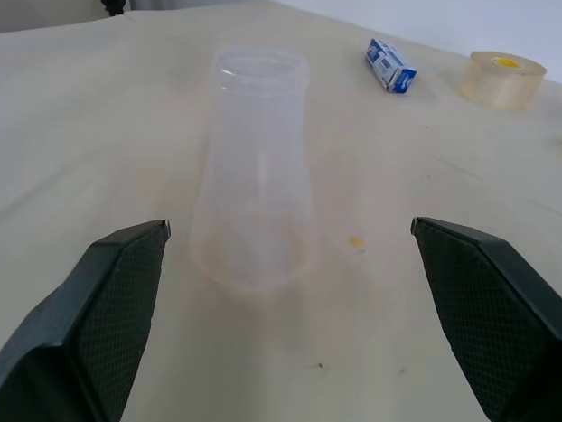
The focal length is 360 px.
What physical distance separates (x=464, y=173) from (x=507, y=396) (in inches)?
12.51

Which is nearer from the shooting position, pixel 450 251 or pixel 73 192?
pixel 450 251

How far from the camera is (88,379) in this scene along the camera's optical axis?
58mm

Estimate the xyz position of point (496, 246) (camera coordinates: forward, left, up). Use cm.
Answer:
(7.3, -4.4, -0.7)

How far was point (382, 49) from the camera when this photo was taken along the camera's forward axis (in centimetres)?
52.9

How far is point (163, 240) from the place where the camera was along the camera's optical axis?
9.9 centimetres

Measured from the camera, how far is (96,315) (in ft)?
0.197

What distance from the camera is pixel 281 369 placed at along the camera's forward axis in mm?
179

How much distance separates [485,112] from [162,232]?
49.0 cm

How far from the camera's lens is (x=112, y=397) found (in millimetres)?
65

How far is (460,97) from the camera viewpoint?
1.630 feet

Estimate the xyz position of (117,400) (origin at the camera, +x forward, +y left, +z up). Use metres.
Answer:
(0.066, 0.031, -0.036)

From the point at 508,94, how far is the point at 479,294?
1.673ft

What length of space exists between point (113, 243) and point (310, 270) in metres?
0.172

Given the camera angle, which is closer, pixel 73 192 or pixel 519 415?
pixel 519 415

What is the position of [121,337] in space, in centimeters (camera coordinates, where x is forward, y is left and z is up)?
(6.8, 3.1, -2.4)

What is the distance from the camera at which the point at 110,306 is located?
0.211 ft

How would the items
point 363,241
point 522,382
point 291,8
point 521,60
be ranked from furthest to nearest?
point 291,8, point 521,60, point 363,241, point 522,382

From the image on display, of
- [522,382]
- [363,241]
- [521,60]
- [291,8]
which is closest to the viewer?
[522,382]

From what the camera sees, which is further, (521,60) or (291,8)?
(291,8)

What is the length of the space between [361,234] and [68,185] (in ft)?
0.760

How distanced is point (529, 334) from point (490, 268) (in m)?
0.013

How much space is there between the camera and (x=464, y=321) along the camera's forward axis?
0.252 feet
